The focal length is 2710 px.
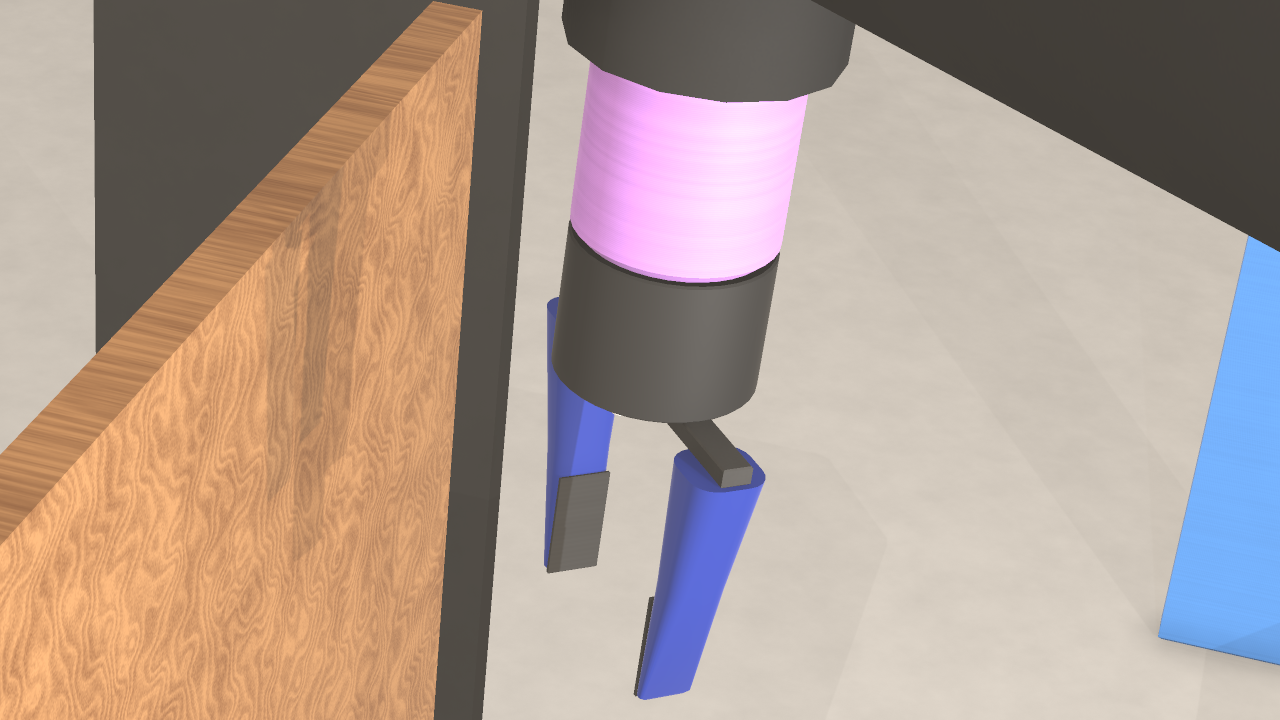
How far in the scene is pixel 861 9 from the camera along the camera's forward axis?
1.677 ft

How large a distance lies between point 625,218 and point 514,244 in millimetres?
1349

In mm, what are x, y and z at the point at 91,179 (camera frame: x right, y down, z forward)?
(-655, -216, 3236)

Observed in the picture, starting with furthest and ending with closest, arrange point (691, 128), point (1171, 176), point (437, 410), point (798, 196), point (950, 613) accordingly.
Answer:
point (798, 196) > point (950, 613) > point (437, 410) > point (691, 128) > point (1171, 176)

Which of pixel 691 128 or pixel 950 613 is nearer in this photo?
pixel 691 128

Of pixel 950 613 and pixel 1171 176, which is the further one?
pixel 950 613

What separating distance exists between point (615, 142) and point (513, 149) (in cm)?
130.2

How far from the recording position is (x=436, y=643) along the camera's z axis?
3.880 ft

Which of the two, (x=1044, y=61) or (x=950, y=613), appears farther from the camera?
(x=950, y=613)

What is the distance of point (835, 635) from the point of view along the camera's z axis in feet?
8.37

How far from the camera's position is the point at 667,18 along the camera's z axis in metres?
0.69

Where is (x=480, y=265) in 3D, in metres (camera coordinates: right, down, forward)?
(-0.122, -0.072, 2.075)

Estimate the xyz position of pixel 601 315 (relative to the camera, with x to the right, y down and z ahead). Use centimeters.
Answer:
(-1.1, -1.2, 75.0)

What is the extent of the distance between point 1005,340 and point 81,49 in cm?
130.3

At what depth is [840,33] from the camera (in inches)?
28.01

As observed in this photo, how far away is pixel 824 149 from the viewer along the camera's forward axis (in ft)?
11.51

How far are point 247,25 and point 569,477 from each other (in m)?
1.26

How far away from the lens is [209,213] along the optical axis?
211.8 cm

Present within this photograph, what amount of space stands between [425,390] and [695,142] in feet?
1.24

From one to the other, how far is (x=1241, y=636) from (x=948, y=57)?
7.176 ft

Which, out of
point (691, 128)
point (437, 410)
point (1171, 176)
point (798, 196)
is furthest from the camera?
point (798, 196)

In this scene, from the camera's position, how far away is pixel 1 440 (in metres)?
2.71

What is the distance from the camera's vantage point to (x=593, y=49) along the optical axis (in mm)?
711
